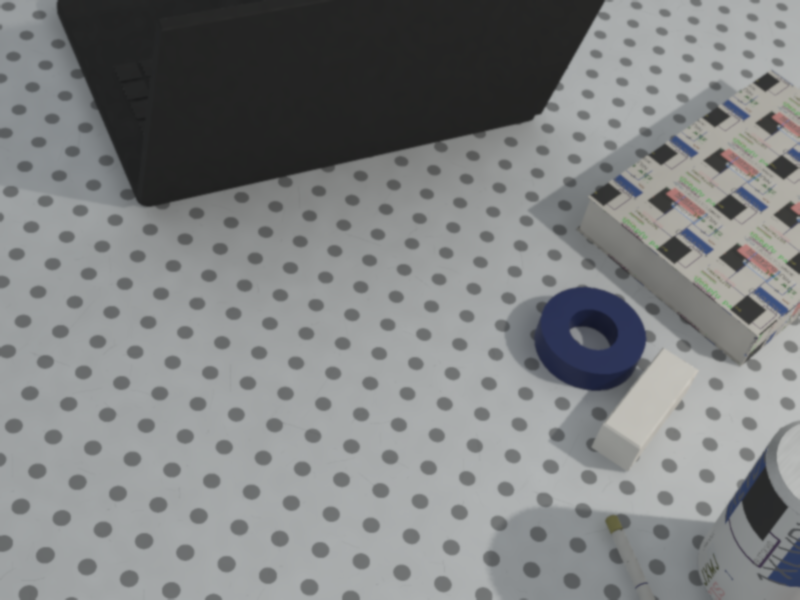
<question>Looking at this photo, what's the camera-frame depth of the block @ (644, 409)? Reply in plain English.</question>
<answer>About 82.7 cm from the camera.</answer>
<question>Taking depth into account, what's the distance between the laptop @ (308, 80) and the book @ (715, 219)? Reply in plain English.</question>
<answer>Around 29.5 cm.</answer>
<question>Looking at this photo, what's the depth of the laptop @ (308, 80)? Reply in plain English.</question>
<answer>Roughly 83.5 cm from the viewpoint.</answer>
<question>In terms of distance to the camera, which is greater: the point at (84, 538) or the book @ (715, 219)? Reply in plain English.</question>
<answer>The book @ (715, 219) is further away.</answer>
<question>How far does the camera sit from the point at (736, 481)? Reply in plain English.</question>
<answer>Close to 83.9 cm.</answer>
